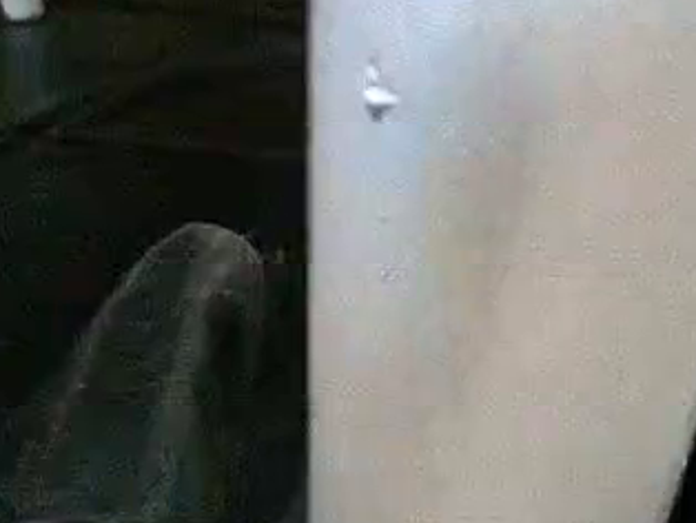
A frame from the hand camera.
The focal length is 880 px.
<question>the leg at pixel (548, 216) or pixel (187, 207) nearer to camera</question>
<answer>The leg at pixel (548, 216), by the look of it.</answer>
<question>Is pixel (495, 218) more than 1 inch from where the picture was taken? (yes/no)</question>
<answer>yes</answer>
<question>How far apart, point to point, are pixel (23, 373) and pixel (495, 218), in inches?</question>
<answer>Just about 7.7 inches.</answer>
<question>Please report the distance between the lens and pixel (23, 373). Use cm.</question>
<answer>Roughly 23.2 centimeters.</answer>
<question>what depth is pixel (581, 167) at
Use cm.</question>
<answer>It's about 6.2 centimeters away.</answer>
